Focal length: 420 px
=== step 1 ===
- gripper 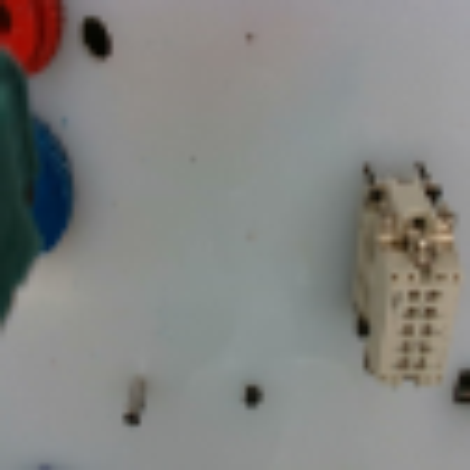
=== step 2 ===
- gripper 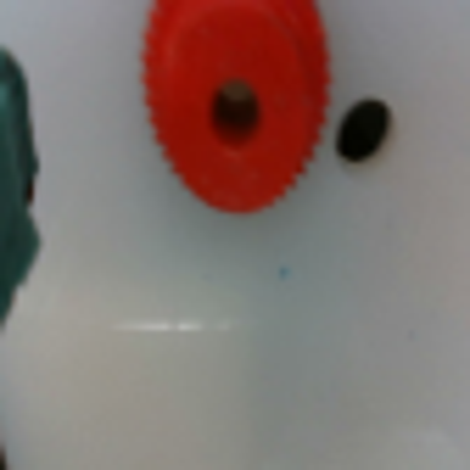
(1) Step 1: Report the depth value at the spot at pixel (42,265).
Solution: It's 34.9 cm away.
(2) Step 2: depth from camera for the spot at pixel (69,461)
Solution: Roughly 46.9 cm.
